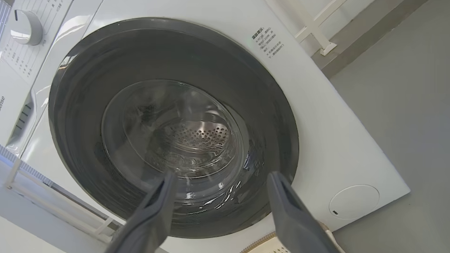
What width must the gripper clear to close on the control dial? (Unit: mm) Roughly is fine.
52
